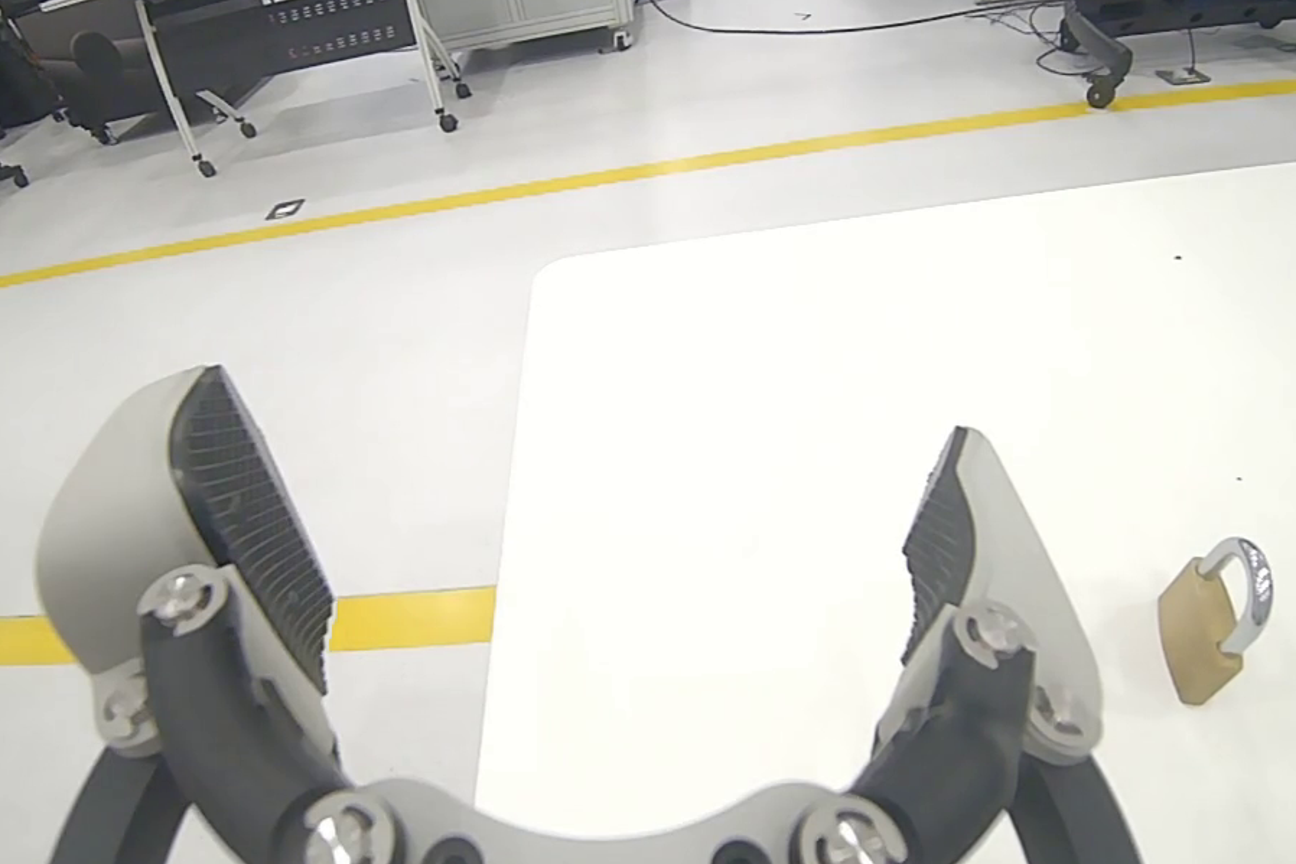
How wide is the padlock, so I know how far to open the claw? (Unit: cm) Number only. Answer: 3.5
